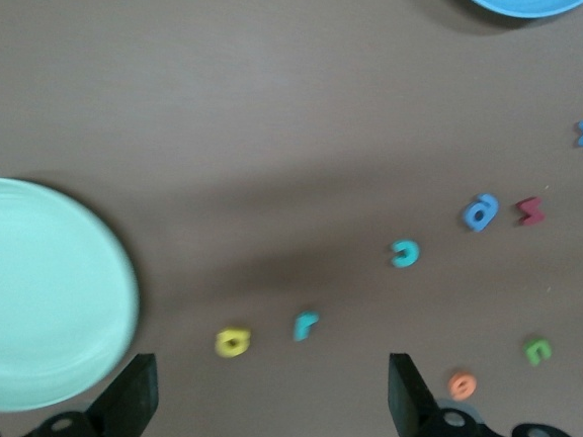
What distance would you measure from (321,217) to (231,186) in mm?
85

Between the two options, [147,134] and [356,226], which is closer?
[147,134]

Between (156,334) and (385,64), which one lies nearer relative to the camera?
(385,64)

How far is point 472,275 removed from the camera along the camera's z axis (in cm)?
38.3

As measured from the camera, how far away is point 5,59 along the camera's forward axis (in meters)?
0.30

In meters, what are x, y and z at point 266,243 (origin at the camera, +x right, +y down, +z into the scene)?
(-0.022, 0.022, 0.354)

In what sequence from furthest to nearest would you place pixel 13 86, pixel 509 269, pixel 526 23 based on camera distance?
1. pixel 509 269
2. pixel 526 23
3. pixel 13 86

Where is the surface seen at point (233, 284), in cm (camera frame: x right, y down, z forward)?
(-5.3, 6.0, 35.9)

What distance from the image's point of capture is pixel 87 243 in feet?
1.06

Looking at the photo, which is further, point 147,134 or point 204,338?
point 204,338

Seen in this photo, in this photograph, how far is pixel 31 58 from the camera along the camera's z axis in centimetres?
30.3

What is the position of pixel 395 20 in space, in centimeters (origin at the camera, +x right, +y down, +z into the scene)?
(8.7, -16.7, 32.5)

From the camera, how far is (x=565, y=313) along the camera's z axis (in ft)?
1.33

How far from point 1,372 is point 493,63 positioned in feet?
1.66

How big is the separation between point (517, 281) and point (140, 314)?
0.37 m

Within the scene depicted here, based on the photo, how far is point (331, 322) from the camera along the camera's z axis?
37.7cm

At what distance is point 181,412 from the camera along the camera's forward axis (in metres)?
0.38

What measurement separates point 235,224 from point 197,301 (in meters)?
0.08

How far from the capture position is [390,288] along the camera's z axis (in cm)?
37.6

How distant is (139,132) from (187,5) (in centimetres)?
10.7

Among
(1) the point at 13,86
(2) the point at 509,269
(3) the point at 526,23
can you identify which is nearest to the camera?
(1) the point at 13,86

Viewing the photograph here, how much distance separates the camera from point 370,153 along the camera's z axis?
34.7 cm

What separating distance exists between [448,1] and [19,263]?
0.42m
